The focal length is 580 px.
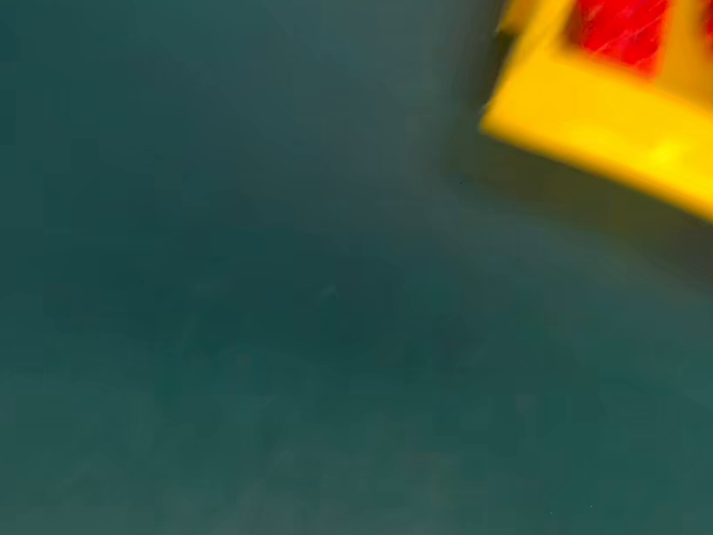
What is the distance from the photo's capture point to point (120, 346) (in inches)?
8.42

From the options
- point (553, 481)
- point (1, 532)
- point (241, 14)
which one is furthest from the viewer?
point (241, 14)

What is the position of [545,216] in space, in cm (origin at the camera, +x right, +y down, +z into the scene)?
(7.9, -1.8, 24.5)

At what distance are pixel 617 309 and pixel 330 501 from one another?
13.9 cm

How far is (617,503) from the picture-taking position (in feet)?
0.739

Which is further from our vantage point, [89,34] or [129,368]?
[89,34]

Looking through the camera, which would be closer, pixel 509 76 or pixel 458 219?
pixel 509 76

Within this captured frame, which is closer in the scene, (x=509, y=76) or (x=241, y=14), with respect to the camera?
(x=509, y=76)

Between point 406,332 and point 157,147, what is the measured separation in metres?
0.116

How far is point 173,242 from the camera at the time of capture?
8.82 inches

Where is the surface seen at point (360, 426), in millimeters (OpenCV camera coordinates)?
(2, 58, 218)

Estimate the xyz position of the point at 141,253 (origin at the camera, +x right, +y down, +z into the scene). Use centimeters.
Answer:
(-8.1, -0.3, 22.2)

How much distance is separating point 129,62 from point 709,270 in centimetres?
25.1

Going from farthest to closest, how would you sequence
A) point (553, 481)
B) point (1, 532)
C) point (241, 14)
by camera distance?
point (241, 14)
point (553, 481)
point (1, 532)

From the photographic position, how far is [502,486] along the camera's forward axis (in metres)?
0.221

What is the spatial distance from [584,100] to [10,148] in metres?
0.207

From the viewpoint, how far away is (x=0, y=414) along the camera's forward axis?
0.204 meters

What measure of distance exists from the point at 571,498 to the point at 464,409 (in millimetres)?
55

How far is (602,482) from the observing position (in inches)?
8.90

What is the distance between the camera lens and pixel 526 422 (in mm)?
227

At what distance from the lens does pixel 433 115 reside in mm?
248

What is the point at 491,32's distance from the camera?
0.259 m

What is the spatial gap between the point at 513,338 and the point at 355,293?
6.6 centimetres
